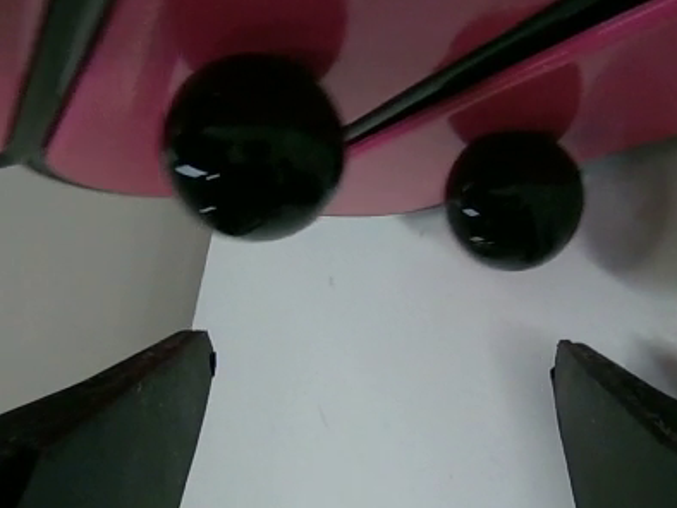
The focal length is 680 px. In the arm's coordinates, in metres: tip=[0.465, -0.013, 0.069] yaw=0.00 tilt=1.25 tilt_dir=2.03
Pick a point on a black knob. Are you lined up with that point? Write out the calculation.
Black knob: at (514, 198)
Where the gripper would land if lowered straight down: (549, 355)
Offset right in the image ≈ 0.028 m, after correcting for the viewing angle (in raw pixels, the point is left of the landing spot)
Offset up in the image ≈ 0.032 m
Image right, in the arm's axes = (cos(yaw), sin(yaw)) = (cos(0.00), sin(0.00)) = (1.000, 0.000)
Image up, in the arm's axes = (-sin(yaw), cos(yaw)) = (0.000, 1.000)
Move = offset right × image right + offset up × image up = 0.028 × (1.000, 0.000) + 0.032 × (0.000, 1.000) = (0.028, 0.032) m
New position = tip + move = (0.465, -0.013) + (0.028, 0.032) = (0.493, 0.019) m
Distance to move = √(0.028² + 0.032²) = 0.043 m
Lined up (within 0.02 m)? 0.043 ≥ 0.02, so no
